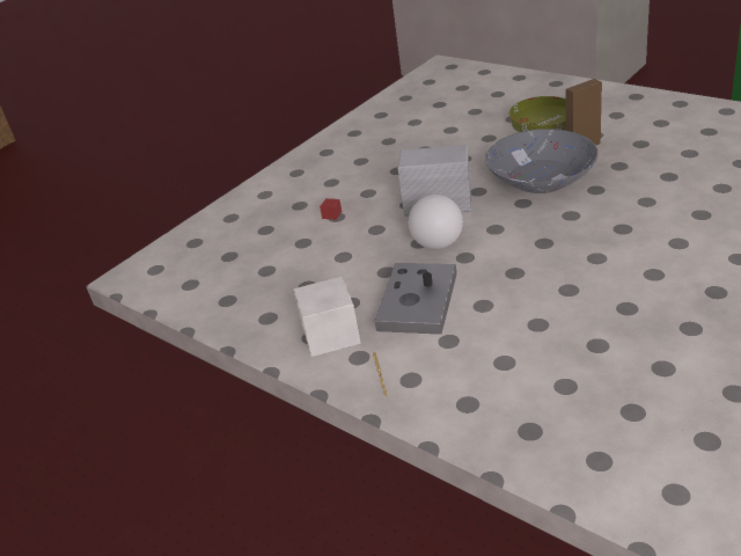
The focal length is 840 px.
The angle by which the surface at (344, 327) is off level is 90°.
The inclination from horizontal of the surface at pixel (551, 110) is 1°.
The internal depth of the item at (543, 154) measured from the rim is 1.1 inches.
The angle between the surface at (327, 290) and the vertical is 90°.
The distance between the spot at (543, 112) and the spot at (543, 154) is 4.9 inches.
